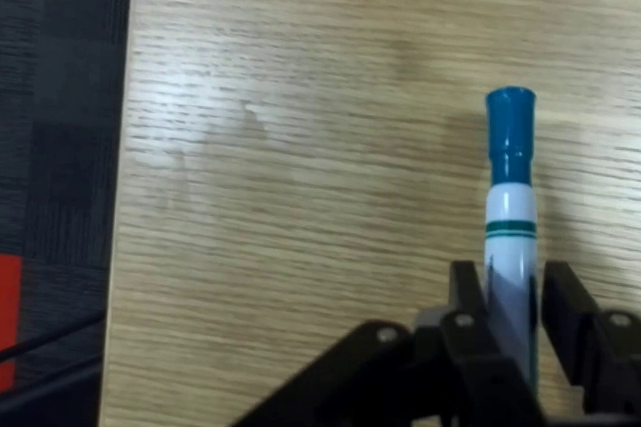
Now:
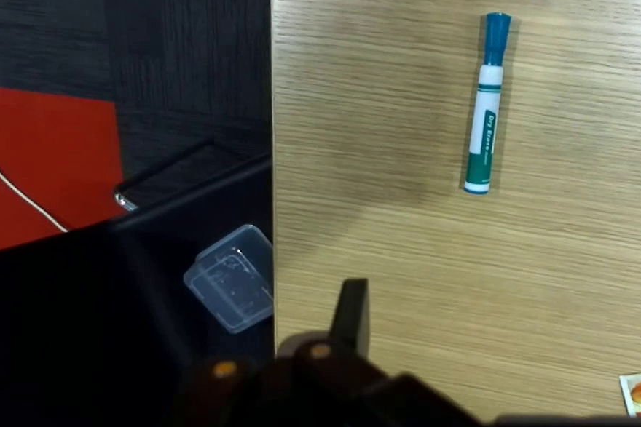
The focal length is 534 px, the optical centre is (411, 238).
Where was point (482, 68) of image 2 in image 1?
[492, 192]
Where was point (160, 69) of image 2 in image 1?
[83, 221]
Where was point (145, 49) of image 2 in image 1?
[69, 199]
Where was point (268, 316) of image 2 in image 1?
out of view
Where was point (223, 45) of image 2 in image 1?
hidden
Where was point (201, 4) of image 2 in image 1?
hidden
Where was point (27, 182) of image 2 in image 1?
out of view
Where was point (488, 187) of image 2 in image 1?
hidden
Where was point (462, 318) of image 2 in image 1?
out of view
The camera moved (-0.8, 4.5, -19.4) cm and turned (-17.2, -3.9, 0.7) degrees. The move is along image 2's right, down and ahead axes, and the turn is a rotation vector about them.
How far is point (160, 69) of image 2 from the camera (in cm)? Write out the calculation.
In image 1: (83, 221)
Lens distortion: small
Without the rotation = (83, 221) rotated by (17.2, 3.9, -0.7) degrees = (114, 62)
Disparity in x = 114 − 160 = -46 px
Pixels from centre = 114 − 411 = -297 px
Depth = (focal length × move right − pixels from centre × move ahead) / disparity = (534 × (-0.8) − (-297) × (-19.4)) / (-46) = (-427.2 − 5761.8) / (-46) = -6189 / (-46) = 134.5 cm
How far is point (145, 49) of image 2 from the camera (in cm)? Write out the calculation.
In image 1: (69, 199)
Lens distortion: small
Without the rotation = (69, 199) rotated by (17.2, 3.9, -0.7) degrees = (96, 39)
Disparity in x = 96 − 145 = -49 px
Pixels from centre = 96 − 411 = -315 px
Depth = (focal length × move right − pixels from centre × move ahead) / disparity = (534 × (-0.8) − (-315) × (-19.4)) / (-49) = (-427.2 − 6111) / (-49) = -6538.2 / (-49) = 133.4 cm
